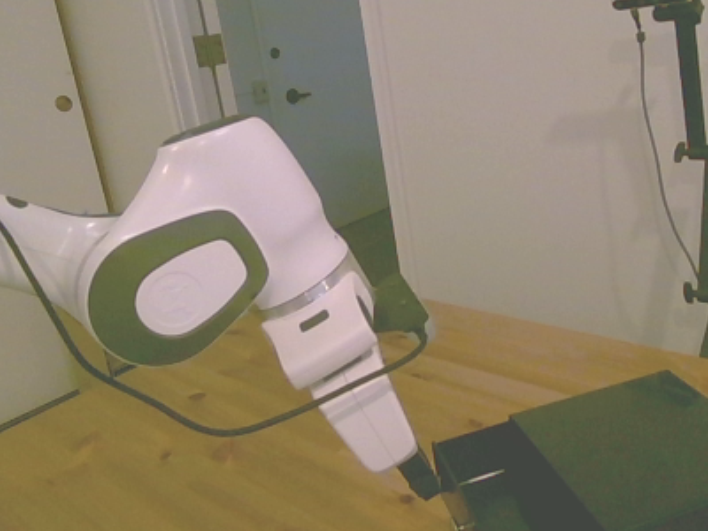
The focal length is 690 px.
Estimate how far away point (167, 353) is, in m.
0.423
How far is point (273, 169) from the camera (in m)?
0.470
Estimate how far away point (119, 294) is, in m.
0.407
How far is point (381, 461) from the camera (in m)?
0.459
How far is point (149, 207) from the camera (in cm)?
43.8
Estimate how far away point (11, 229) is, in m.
0.476
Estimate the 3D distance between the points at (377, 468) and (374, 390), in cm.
5.4
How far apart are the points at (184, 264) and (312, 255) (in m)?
0.093
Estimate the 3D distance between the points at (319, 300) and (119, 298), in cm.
13.1
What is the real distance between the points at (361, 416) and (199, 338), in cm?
11.5
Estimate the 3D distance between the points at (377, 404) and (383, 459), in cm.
3.8
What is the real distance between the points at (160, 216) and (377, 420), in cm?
19.1
